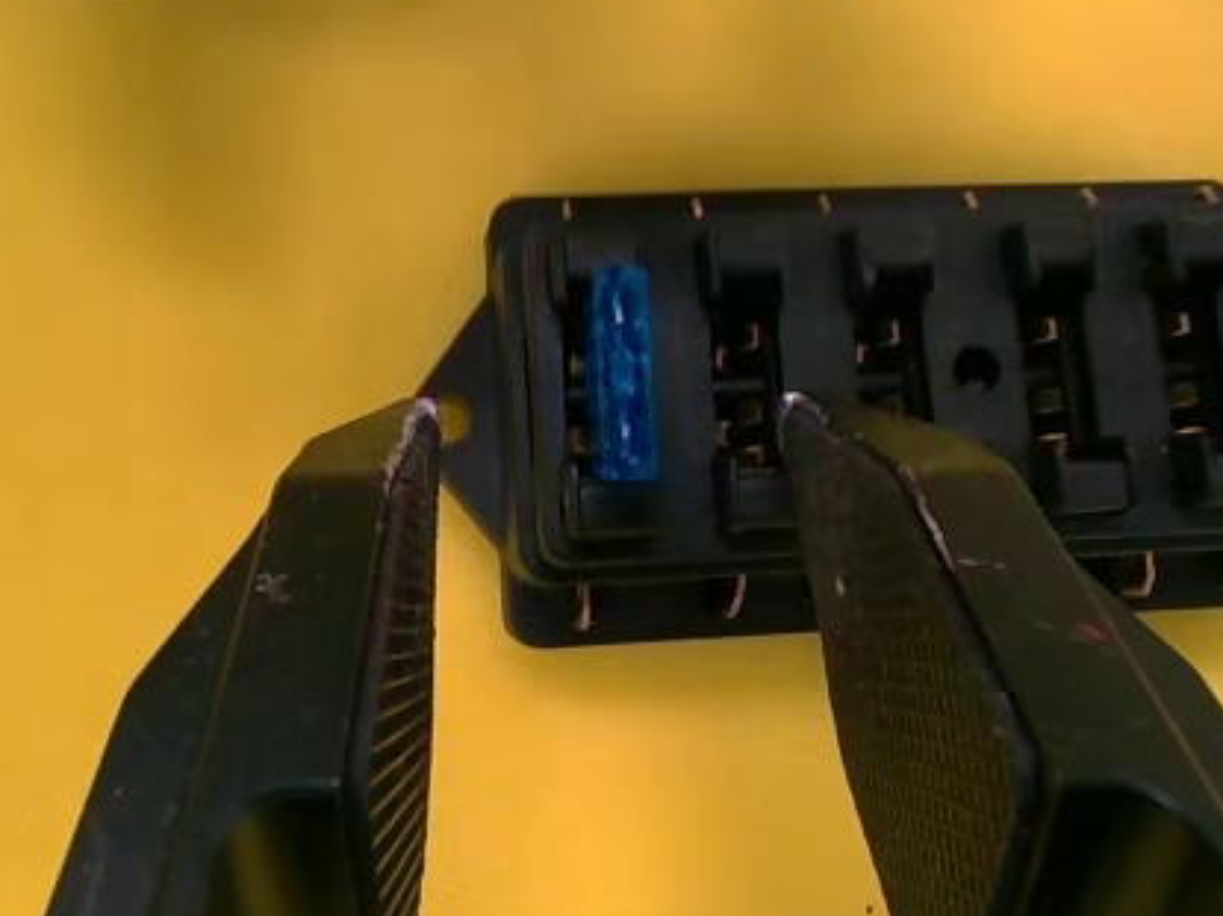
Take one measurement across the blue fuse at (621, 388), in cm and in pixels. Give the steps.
True span ≈ 2.2 cm
Edges: (615, 266), (626, 480)
Span in pixels = sqrt((626 - 615)^2 + (480 - 266)^2) = 214 px
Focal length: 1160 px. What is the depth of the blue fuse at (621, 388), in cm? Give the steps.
Depth = focal length * true span / span in pixels = 1160 * 2.2 / 214 = 11.9 cm
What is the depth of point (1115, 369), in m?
0.12
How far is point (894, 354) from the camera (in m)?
0.13
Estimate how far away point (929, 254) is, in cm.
12.2
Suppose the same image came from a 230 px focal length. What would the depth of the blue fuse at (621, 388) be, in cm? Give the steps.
Depth = focal length * true span / span in pixels = 230 * 2.2 / 214 = 2.4 cm
